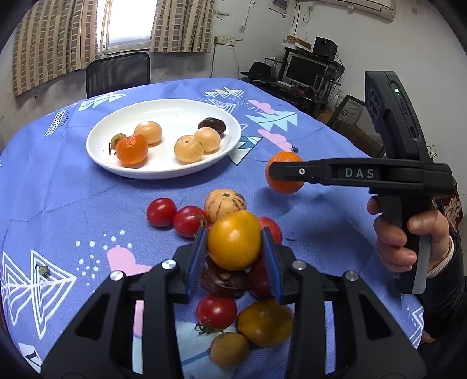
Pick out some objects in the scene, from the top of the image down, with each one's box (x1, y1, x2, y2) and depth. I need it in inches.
1. black speaker: [313, 37, 338, 61]; 42.4 in
2. black mesh chair: [86, 52, 151, 98]; 28.0 in
3. black computer monitor: [284, 55, 328, 91]; 55.7 in
4. white plate: [86, 99, 241, 179]; 13.3 in
5. dark brown fruit: [198, 117, 226, 134]; 10.8 in
6. beige round fruit: [134, 121, 162, 145]; 9.6 in
7. beige round fruit: [194, 127, 221, 153]; 9.7 in
8. beige round fruit: [174, 135, 204, 163]; 8.5 in
9. beige round fruit: [204, 189, 247, 223]; 6.5 in
10. red cherry tomato: [146, 198, 177, 227]; 6.3 in
11. red cherry tomato: [173, 206, 207, 238]; 6.0 in
12. red cherry tomato: [257, 217, 283, 244]; 5.8 in
13. dark brown fruit: [200, 256, 248, 297]; 4.3 in
14. red cherry tomato: [248, 258, 273, 300]; 4.5 in
15. red cherry tomato: [196, 295, 237, 330]; 3.9 in

